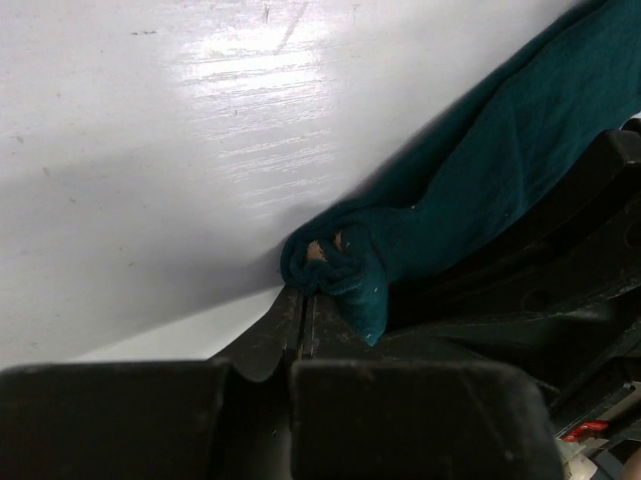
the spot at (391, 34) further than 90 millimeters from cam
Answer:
Yep
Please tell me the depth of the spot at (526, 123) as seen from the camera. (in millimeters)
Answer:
151 millimeters
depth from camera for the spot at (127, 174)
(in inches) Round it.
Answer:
4 inches
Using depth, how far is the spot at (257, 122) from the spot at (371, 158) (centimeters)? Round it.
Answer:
5 centimeters
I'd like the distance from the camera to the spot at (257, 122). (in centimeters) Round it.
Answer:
11 centimeters
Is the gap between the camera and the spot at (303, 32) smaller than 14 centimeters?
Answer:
Yep
